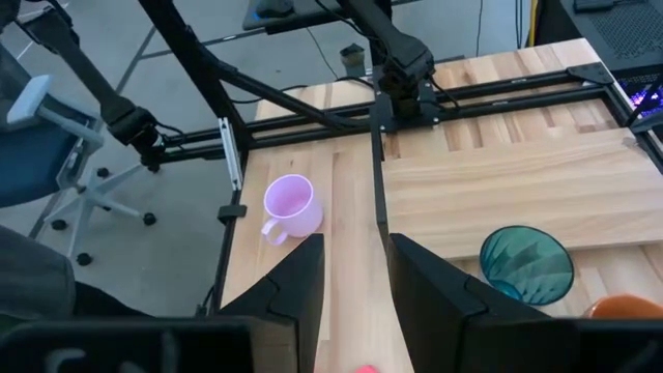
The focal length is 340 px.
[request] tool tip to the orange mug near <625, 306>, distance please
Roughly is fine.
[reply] 44 cm.
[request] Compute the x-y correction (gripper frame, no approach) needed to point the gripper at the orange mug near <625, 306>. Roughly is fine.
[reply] 32 cm right, 20 cm down.
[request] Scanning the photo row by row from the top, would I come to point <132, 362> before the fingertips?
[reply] No.
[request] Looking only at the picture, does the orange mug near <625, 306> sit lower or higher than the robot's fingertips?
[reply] Lower.
